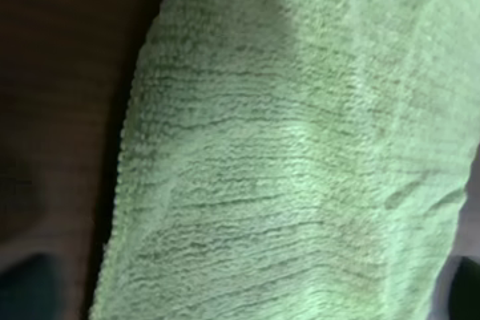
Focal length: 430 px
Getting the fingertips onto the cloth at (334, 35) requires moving 33 mm to the right, 31 mm up and 88 mm forward.
